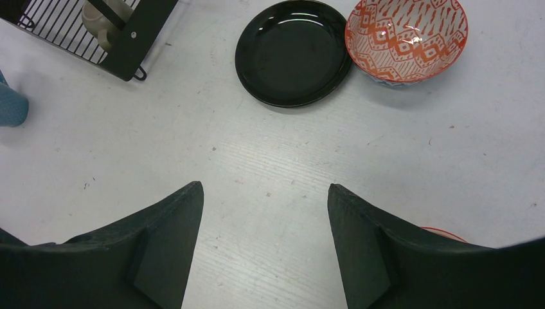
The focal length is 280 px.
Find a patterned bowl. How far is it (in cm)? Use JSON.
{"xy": [405, 35], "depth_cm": 32.7}
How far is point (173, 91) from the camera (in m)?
0.40
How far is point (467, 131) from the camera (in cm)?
30.3
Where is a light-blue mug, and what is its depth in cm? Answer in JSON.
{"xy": [14, 102], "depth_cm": 42.6}
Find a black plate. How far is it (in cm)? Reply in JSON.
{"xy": [292, 58], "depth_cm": 36.1}
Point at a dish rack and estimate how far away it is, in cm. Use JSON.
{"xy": [48, 18], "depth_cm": 47.1}
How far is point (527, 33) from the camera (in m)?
0.31
